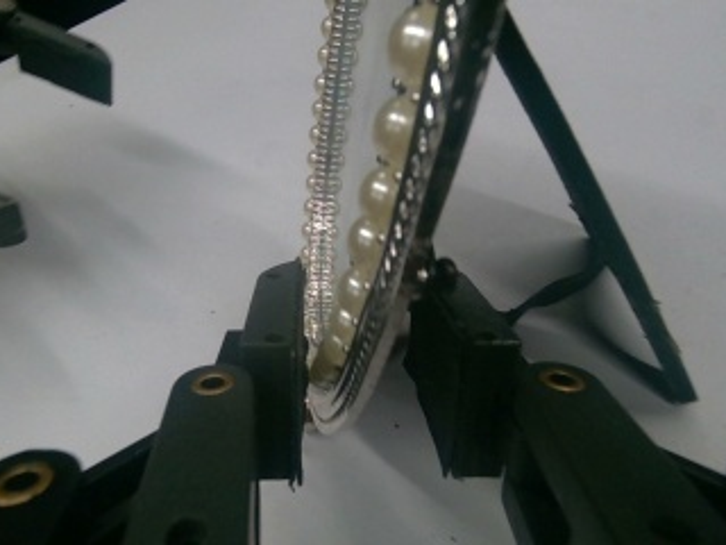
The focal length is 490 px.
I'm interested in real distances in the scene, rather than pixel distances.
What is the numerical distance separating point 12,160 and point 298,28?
0.672 feet

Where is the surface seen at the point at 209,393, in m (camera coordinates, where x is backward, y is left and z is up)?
(-0.065, 0.021, -0.016)

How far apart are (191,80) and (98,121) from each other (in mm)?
64

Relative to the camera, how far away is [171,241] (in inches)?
8.29

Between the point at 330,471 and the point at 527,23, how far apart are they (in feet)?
0.899

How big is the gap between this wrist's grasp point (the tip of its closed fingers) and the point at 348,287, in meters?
0.023

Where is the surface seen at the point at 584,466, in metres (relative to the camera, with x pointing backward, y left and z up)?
(-0.057, -0.024, -0.021)

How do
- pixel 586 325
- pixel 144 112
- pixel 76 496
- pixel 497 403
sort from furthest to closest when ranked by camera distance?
1. pixel 144 112
2. pixel 586 325
3. pixel 497 403
4. pixel 76 496

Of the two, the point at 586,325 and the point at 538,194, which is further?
the point at 538,194

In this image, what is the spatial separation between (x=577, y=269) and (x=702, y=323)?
37 millimetres

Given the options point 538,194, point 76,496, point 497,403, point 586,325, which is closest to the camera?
point 76,496

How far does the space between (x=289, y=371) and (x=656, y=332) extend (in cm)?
11.9

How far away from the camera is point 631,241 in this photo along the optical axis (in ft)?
0.585

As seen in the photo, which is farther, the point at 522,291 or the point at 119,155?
the point at 119,155

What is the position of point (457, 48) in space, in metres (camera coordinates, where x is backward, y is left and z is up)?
(-0.062, -0.012, 0.028)

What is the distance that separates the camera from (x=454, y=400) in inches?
3.10

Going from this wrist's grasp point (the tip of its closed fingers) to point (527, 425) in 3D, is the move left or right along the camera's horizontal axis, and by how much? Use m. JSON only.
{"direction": "right", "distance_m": 0.024}

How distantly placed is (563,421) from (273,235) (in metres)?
0.158

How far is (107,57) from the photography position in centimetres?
19.7

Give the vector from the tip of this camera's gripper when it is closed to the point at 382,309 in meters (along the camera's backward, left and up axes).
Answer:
(0.031, -0.005, 0.000)

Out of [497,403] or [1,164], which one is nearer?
[497,403]

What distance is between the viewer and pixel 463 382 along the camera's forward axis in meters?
0.077

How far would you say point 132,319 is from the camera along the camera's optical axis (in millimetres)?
183

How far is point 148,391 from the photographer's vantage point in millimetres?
161

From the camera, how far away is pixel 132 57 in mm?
349

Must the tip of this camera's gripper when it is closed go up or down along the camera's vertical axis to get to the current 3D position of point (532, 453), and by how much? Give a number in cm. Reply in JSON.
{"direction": "down", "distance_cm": 1.8}

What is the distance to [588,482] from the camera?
0.055 meters
